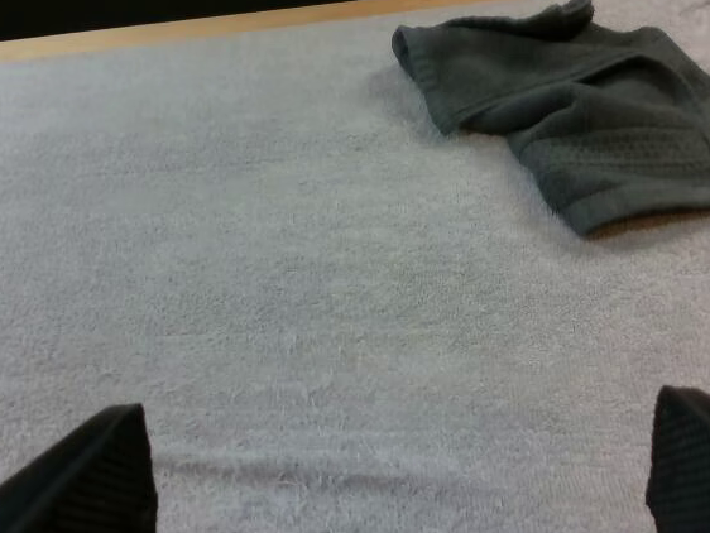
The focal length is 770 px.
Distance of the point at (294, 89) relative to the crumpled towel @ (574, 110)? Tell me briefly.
0.250m
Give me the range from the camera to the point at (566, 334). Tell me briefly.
0.401m from the camera.
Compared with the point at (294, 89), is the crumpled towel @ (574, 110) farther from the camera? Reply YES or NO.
NO
